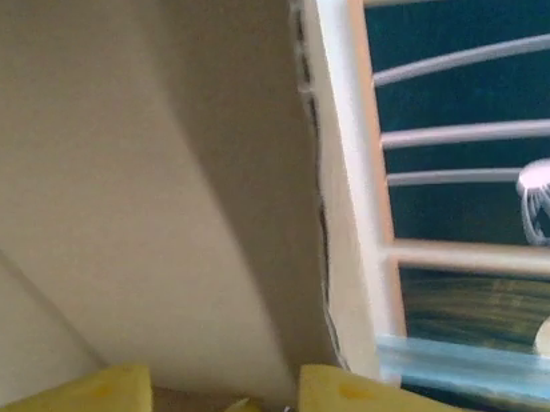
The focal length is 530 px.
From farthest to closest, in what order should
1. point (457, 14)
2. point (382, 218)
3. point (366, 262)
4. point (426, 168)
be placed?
1. point (366, 262)
2. point (382, 218)
3. point (426, 168)
4. point (457, 14)

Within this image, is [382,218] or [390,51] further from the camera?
[382,218]

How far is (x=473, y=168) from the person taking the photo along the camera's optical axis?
51.5 centimetres

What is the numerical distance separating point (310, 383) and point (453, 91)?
40.8 cm

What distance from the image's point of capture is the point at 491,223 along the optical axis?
0.569 m

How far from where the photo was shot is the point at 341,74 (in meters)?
0.457

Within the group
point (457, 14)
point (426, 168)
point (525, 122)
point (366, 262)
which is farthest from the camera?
point (366, 262)

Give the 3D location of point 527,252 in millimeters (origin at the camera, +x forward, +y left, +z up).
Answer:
(593, -267, -49)

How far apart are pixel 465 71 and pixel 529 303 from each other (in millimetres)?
358

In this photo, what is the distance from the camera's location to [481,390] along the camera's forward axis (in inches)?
30.88

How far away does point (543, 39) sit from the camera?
0.398 m

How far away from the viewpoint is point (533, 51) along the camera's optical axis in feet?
1.335

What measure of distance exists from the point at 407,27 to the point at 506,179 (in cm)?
19.0

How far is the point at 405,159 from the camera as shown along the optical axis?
0.523 meters

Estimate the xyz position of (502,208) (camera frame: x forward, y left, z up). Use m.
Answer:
(0.548, -0.223, -0.002)

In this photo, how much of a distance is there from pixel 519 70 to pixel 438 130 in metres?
0.085

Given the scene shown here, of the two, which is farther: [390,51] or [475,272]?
[475,272]

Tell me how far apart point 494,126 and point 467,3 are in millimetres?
122

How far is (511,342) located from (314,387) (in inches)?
29.63

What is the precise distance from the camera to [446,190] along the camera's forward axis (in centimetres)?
54.5

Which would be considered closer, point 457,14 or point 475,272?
point 457,14

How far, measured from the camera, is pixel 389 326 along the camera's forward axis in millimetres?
801

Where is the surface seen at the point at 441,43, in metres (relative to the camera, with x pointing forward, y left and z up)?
(0.417, -0.126, 0.125)
